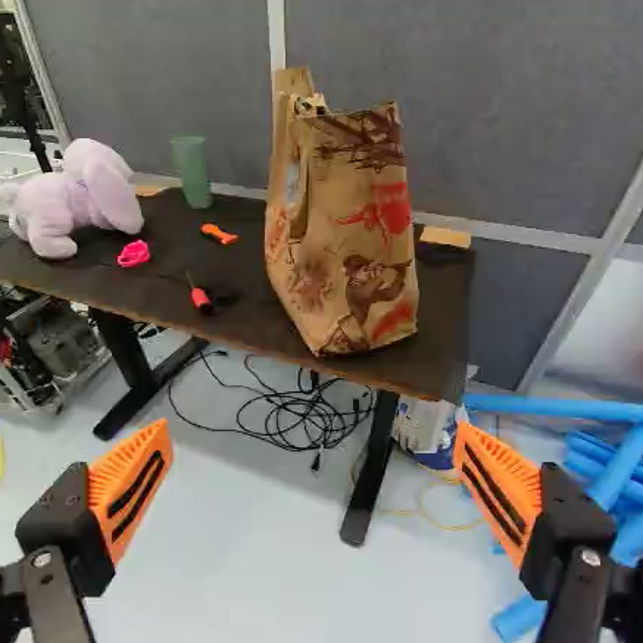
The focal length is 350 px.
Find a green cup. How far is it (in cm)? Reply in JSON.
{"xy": [187, 146], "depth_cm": 92.2}
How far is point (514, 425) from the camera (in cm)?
122.1
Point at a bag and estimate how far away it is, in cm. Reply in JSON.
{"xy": [370, 271], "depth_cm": 44.4}
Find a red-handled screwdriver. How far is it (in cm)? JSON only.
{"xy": [200, 299], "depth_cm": 61.5}
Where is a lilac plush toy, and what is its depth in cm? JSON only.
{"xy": [91, 190], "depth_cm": 77.7}
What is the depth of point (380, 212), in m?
0.382
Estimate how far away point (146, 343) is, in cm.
155.5
